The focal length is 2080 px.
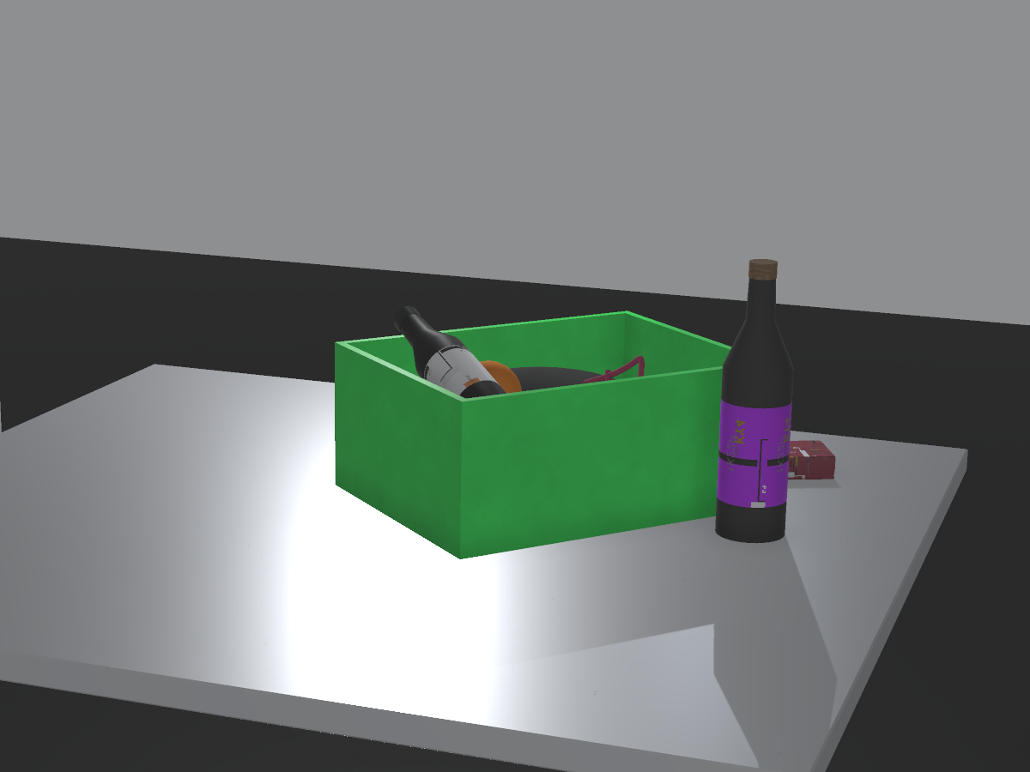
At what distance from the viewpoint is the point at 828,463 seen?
247.6 cm

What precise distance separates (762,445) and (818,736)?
1.713 feet

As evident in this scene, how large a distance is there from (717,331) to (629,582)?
4478 mm

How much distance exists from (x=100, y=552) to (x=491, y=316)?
455.1cm

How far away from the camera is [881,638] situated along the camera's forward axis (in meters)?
2.01

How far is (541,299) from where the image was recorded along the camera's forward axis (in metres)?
6.97

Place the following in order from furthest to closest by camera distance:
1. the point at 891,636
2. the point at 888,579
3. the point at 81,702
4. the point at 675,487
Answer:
the point at 891,636, the point at 81,702, the point at 675,487, the point at 888,579

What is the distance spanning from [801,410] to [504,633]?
3737 millimetres

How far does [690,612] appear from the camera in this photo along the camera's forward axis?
6.665 ft

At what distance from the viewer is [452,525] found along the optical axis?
217.6 centimetres

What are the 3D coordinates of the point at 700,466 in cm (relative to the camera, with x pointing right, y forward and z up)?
(20.6, 230.5, -8.9)

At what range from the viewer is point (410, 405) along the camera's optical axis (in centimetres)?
223.0

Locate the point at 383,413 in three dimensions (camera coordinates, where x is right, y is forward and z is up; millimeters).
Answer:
(-145, 2290, -31)

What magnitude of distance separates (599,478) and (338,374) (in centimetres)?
34.3

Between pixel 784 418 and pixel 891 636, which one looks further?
pixel 891 636

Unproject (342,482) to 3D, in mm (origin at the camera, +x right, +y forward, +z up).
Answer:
(-200, 2403, -111)

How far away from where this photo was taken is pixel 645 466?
2267 mm

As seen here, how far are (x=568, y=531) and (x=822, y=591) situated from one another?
0.29 meters

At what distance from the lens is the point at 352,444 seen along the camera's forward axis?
7.769 feet

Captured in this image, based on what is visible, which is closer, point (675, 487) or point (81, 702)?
point (675, 487)

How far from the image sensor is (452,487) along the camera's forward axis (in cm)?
216.7

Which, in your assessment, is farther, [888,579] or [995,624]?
[995,624]

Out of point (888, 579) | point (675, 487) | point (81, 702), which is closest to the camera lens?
point (888, 579)
